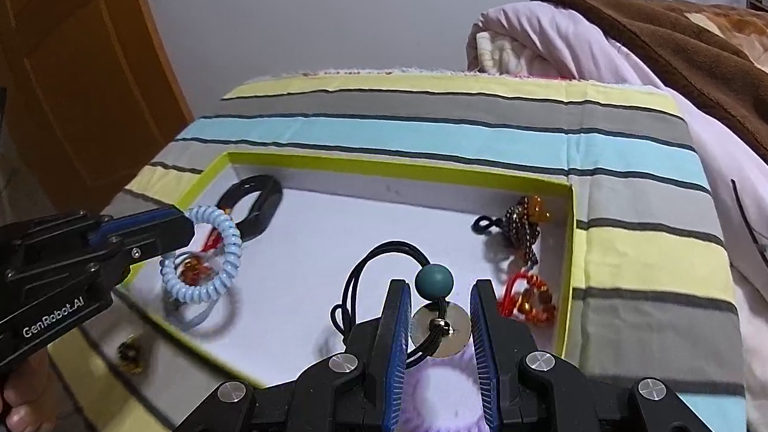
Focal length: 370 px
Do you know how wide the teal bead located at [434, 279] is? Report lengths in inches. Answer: 0.5 inches.
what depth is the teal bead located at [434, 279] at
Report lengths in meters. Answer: 0.123 meters.
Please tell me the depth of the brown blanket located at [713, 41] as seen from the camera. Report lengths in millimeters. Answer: 446 millimeters.
